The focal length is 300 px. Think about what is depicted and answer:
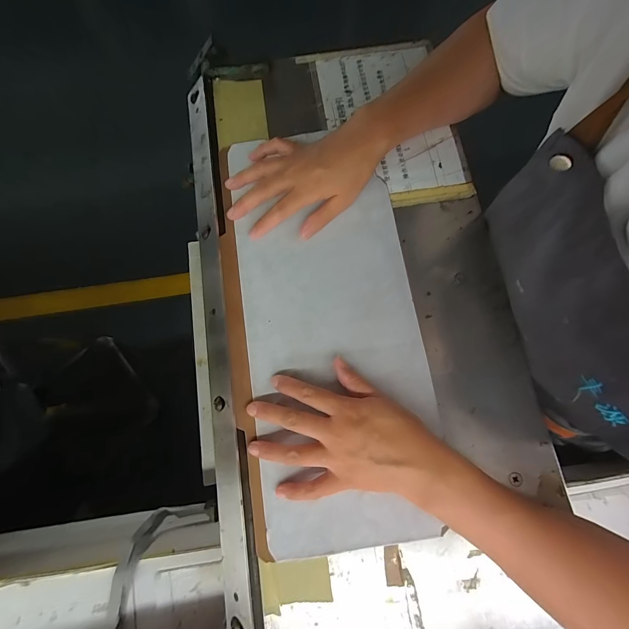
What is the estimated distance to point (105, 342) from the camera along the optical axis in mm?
1037

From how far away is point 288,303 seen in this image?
1.043 feet

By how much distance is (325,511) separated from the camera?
0.901 ft

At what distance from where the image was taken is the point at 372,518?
27.2 centimetres

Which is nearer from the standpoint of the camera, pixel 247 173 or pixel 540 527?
pixel 540 527

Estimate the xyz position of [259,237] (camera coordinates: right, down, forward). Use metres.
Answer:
(-0.061, -0.084, 0.330)

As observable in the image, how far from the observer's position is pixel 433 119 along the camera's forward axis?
13.14 inches

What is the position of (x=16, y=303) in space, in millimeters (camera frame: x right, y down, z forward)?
(-1061, -40, 1078)

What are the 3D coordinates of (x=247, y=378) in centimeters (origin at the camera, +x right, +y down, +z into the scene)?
(-6.7, 6.4, 30.4)

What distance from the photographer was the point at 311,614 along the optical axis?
259 mm

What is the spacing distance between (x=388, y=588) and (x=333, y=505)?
3.20 inches

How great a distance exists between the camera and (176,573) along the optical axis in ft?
1.193

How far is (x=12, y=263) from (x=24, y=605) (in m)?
1.652

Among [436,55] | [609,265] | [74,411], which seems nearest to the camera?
[609,265]

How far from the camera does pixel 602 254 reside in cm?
19.8

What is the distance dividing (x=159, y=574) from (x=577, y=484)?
1.756 ft

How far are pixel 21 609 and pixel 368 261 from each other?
0.568 metres

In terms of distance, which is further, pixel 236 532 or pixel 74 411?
pixel 74 411

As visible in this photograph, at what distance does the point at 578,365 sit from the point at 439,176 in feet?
0.773

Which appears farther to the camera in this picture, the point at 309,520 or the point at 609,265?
the point at 309,520

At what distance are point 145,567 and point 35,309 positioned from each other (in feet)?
3.742

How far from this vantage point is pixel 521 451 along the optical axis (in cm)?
28.7

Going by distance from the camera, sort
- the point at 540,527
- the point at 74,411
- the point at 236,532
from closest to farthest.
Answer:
the point at 540,527, the point at 236,532, the point at 74,411
